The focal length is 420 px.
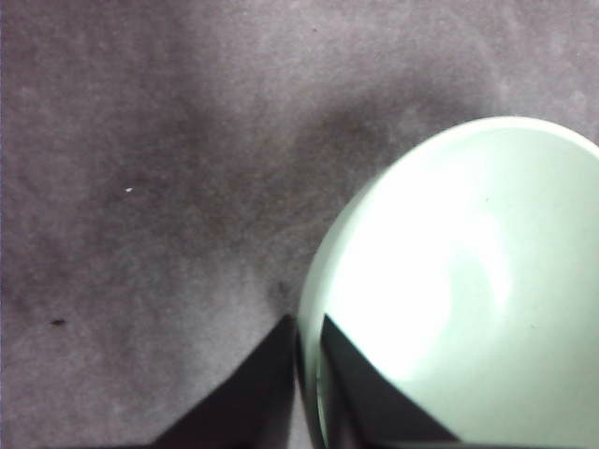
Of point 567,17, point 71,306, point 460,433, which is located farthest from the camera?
point 567,17

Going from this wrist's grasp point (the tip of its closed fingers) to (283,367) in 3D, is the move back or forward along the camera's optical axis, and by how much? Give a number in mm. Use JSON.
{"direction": "back", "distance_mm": 30}

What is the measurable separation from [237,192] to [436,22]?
113mm

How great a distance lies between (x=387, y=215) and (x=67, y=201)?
0.105m

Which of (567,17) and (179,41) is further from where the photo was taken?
(567,17)

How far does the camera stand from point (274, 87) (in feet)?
0.522

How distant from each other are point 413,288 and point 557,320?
5.8 centimetres

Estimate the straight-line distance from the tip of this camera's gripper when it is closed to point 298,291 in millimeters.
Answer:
39

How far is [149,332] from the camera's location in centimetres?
14.4

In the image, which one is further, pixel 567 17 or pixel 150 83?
pixel 567 17

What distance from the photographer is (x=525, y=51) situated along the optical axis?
7.77 inches

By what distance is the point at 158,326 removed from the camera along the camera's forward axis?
0.145 metres

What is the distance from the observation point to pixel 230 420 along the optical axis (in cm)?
7.3

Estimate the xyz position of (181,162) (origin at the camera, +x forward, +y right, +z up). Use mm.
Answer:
(148, -44, 22)

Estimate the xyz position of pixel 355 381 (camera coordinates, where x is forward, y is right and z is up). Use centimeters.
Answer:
(8.4, 1.0, -3.1)

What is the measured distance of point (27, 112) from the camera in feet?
0.438

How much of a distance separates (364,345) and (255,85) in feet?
0.340

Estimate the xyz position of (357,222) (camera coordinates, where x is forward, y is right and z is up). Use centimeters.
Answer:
(10.5, 1.2, 0.1)

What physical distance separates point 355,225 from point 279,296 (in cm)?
6.4

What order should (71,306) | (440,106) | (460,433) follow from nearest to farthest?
(71,306), (460,433), (440,106)

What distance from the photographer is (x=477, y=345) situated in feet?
0.566

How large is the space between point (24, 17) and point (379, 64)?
125mm

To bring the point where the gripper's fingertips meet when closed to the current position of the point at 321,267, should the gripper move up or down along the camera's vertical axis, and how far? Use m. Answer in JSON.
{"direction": "up", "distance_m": 0.019}

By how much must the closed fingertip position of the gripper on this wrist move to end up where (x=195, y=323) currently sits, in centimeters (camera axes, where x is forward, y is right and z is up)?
(2.6, -4.0, -0.5)

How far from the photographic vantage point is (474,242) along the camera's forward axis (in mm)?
170

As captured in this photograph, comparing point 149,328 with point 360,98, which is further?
point 360,98

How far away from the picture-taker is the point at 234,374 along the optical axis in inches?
3.46
